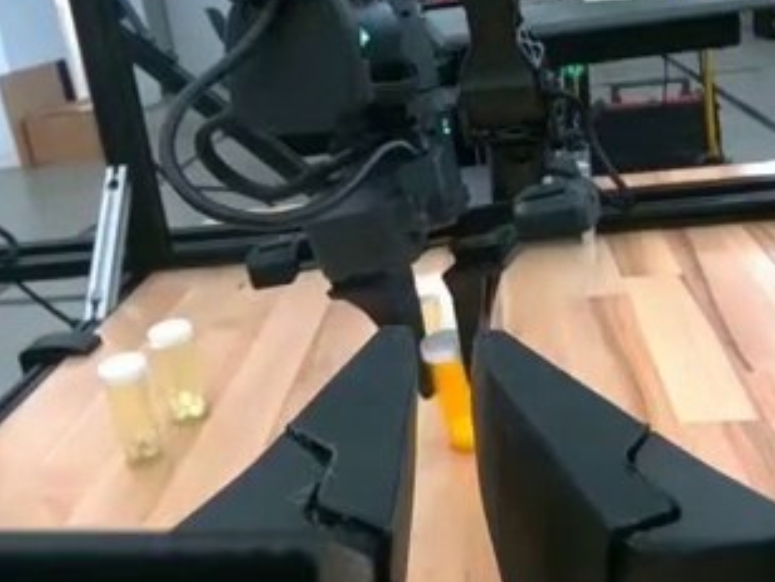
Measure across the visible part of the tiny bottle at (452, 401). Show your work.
Real size ≈ 6.7 cm
Endpoints: (436, 331), (464, 451)
Apparent size = √((464 - 436)² + (451 - 331)²) = 123 px
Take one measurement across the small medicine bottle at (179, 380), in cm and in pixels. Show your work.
Real size ≈ 6.6 cm
Endpoints: (166, 320), (189, 421)
Apparent size = √((189 - 166)² + (421 - 320)²) = 104 px
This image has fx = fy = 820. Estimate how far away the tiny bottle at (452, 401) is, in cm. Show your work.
Distance from the camera = focal length × real size / apparent size = 820 × 6.7 / 123 = 44.7 cm
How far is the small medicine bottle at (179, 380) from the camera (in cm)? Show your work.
Distance from the camera = focal length × real size / apparent size = 820 × 6.6 / 104 = 52.0 cm
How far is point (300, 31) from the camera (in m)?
0.328
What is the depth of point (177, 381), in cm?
51.3
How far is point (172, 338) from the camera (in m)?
0.505
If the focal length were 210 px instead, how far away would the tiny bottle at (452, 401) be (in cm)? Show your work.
Distance from the camera = focal length × real size / apparent size = 210 × 6.7 / 123 = 11.4 cm
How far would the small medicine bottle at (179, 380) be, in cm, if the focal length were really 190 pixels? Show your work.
Distance from the camera = focal length × real size / apparent size = 190 × 6.6 / 104 = 12.1 cm
